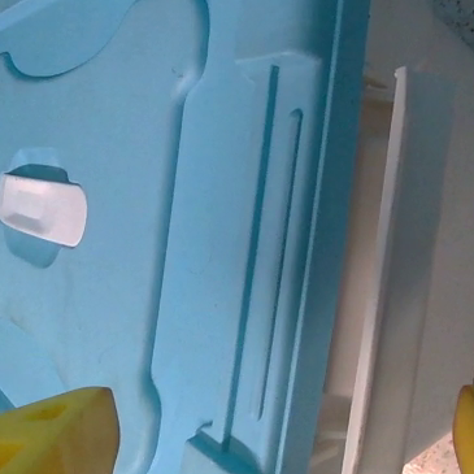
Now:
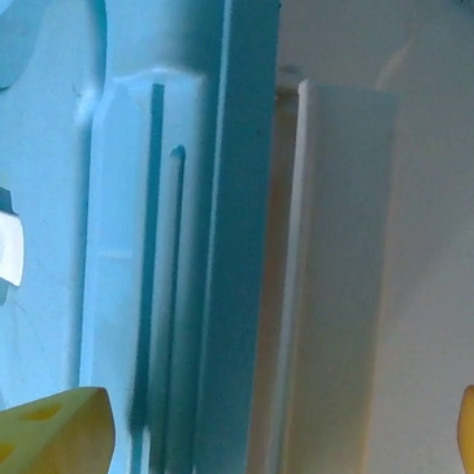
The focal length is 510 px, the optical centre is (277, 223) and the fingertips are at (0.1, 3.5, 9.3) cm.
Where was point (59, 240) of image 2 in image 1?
[143, 197]
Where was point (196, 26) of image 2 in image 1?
[318, 22]
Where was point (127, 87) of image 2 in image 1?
[243, 68]
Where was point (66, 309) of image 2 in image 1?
[150, 254]
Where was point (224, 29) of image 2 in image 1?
[336, 26]
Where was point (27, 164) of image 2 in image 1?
[94, 138]
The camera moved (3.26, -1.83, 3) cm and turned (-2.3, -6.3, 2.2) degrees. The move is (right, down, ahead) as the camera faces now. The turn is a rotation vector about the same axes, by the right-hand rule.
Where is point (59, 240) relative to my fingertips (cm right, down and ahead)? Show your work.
Match in image 1: (143, 197)
Lens distortion: small
Without the rotation = (143, 197) rotated by (2.3, 6.3, -2.2) degrees = (200, 181)
Disparity in x = 200 - 59 = 141 px
Pixels from centre = 200 - 277 = -77 px
Depth = (focal length * move right - pixels from centre * move ahead) / disparity = (510 * 3.26 - (-77) * 3) / 141 = (1662.6 - (-231)) / 141 = 1893.6 / 141 = 13.4 cm
Right of the camera = (x - centre x) * depth / focal length = (59 - 277) * 13.4 / 510 = -5.7 cm
Down from the camera = (y - centre y) * depth / focal length = (240 - 223) * 13.4 / 510 = 0.4 cm
From the fingertips = (right, down, depth) - fingertips = (-5.7, 0.4, 13.4) - (0.1, 3.5, 9.3) = (-5.8, -3.1, 4.1) cm
Would the fingertips close on that exact spot? no
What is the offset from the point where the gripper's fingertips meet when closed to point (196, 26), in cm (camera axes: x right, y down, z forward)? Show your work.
Match in image 1: (318, 22)
Lens distortion: small
Without the rotation = (318, 22) rotated by (2.3, 6.3, -2.2) degrees = (368, -8)
Disparity in x = 368 - 196 = 172 px
Pixels from centre = 368 - 277 = 91 px
Depth = (focal length * move right - pixels from centre * move ahead) / disparity = (510 * 3.26 - 91 * 3) / 172 = (1662.6 - 273) / 172 = 1389.6 / 172 = 8.1 cm
Right of the camera = (x - centre x) * depth / focal length = (196 - 277) * 8.1 / 510 = -1.3 cm
Down from the camera = (y - centre y) * depth / focal length = (26 - 223) * 8.1 / 510 = -3.1 cm
From the fingertips = (right, down, depth) - fingertips = (-1.3, -3.1, 8.1) - (0.1, 3.5, 9.3) = (-1.4, -6.6, -1.2) cm
Would the fingertips close on that exact spot? no
